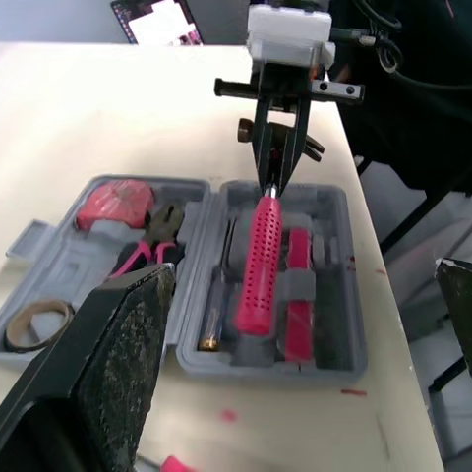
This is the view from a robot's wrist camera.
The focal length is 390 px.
Prompt: Suppose two grippers wait at opposite side edges of the image. Which one, right or left, has the longer reach to the tool case at x=71, y=260?
Response: Right.

Prompt: Pushed sideways the short way to the frame's border, which border does the tool case at x=71, y=260 hit, right or left?
Response: Left.

